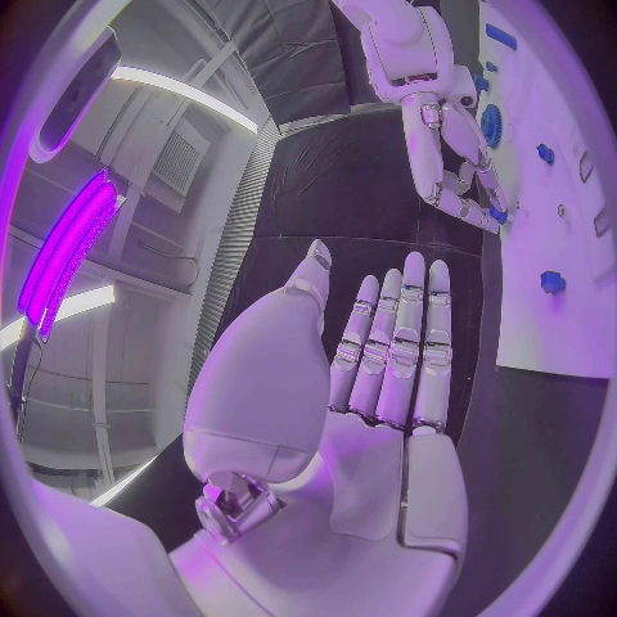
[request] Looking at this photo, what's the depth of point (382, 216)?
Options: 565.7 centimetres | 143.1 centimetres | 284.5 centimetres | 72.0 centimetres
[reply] 72.0 centimetres
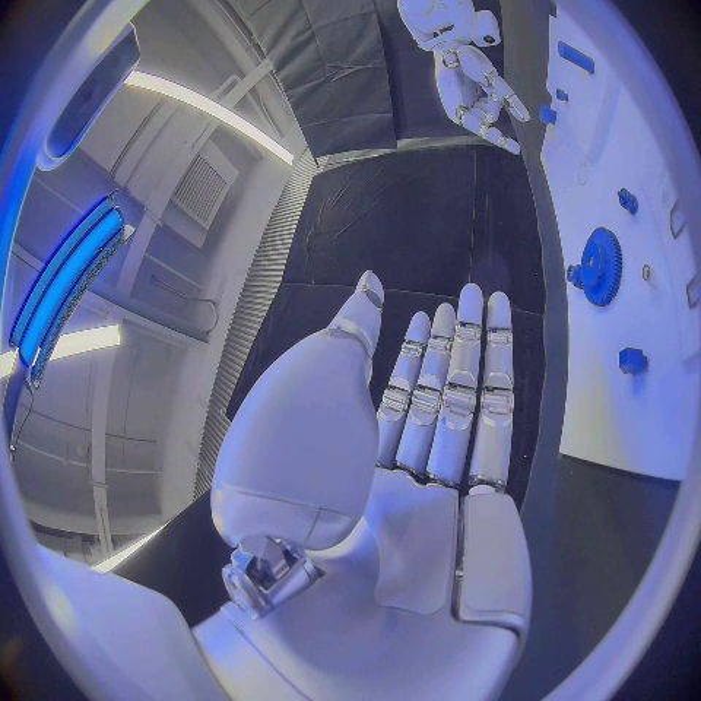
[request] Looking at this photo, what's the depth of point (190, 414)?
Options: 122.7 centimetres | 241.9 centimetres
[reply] 122.7 centimetres
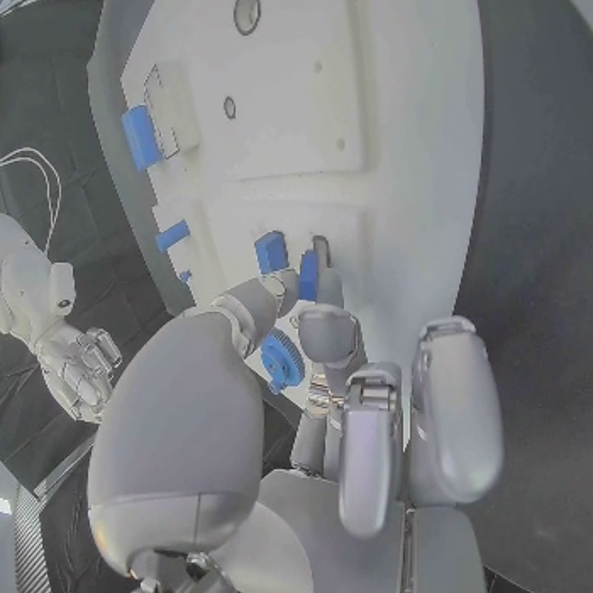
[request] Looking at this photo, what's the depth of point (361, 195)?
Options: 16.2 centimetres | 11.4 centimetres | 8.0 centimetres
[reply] 11.4 centimetres
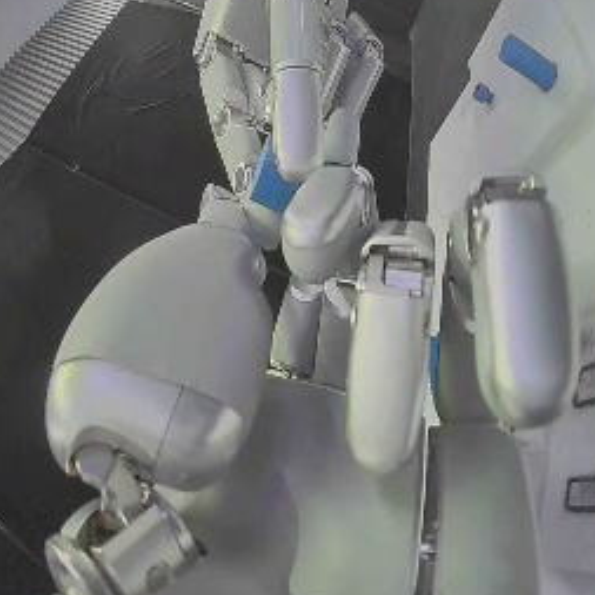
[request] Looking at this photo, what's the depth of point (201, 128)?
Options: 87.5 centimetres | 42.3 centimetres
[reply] 87.5 centimetres
